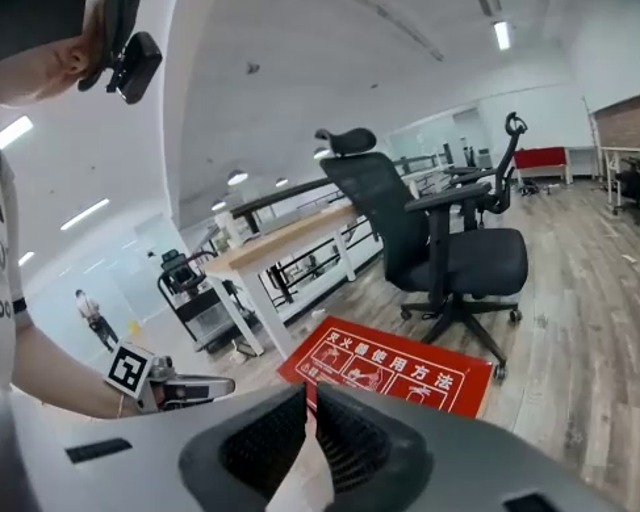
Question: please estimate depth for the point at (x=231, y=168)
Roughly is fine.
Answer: About 5.4m.

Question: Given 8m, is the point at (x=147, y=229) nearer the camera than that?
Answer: Yep.

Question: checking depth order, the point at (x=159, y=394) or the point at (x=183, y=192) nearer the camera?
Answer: The point at (x=159, y=394).

